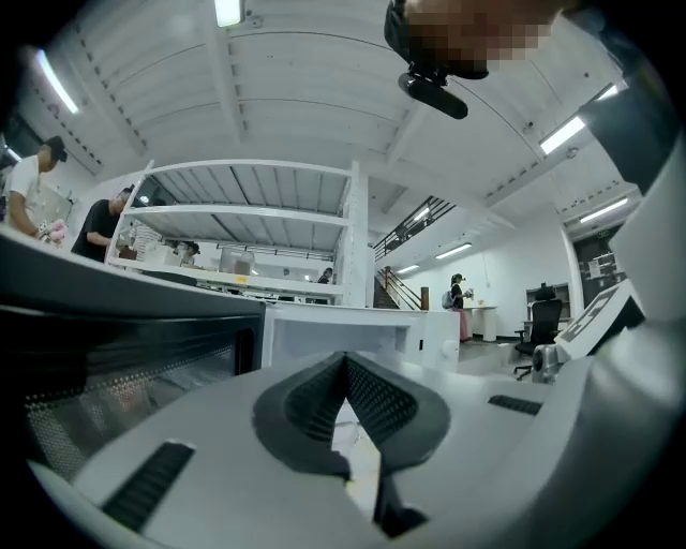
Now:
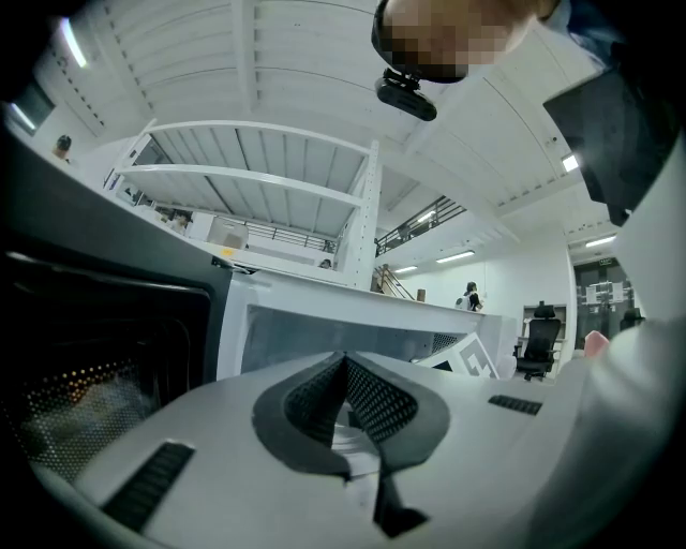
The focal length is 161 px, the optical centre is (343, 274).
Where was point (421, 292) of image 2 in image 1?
[425, 289]
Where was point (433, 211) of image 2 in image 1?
[427, 209]
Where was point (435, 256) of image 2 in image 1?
[434, 253]
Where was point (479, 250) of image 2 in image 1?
[476, 241]
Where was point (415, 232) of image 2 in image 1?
[412, 231]
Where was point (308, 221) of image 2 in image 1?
[305, 241]
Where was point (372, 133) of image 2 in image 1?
[355, 149]
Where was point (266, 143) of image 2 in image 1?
[259, 176]
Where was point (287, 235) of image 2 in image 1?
[289, 252]
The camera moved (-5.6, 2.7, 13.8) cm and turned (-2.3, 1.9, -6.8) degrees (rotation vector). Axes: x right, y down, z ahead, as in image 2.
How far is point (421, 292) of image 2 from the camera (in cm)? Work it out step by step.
In image 1: (425, 289)
Lens distortion: small
With the camera's turn undone = (425, 289) rotated by (2.3, -1.9, 6.8) degrees = (416, 291)
Parallax in x = 416 - 421 = -5 px, too small to triangulate
Estimated depth ≈ 356.9 cm
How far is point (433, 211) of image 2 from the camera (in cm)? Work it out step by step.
In image 1: (427, 209)
Lens distortion: too large to triangulate
Estimated depth ≈ 395.8 cm
